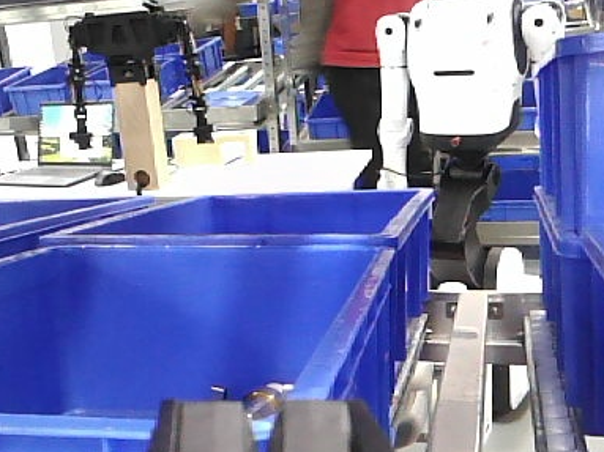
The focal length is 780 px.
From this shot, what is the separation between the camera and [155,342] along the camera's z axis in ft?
2.435

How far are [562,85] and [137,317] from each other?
435 mm

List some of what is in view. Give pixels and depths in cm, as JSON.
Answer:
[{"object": "blue bin", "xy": [74, 367], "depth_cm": 74.3}]

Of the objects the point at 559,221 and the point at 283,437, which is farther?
the point at 559,221

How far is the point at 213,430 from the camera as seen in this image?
106mm

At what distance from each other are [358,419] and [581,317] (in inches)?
23.60

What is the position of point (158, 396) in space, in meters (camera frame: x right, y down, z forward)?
(-0.144, 0.171, 0.766)

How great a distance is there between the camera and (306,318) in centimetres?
70.6

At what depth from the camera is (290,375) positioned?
73.2 centimetres

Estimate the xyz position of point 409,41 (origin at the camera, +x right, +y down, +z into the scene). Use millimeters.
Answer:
(264, -456, 1949)

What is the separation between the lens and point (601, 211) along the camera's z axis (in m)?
0.662

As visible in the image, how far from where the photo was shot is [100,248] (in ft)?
2.377

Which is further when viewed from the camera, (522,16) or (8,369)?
(522,16)

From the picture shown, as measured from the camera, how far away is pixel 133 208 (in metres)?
0.965

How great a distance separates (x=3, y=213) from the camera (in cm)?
115.0

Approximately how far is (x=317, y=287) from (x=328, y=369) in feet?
1.092

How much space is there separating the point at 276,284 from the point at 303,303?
3.0 centimetres

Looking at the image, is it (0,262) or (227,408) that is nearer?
(227,408)
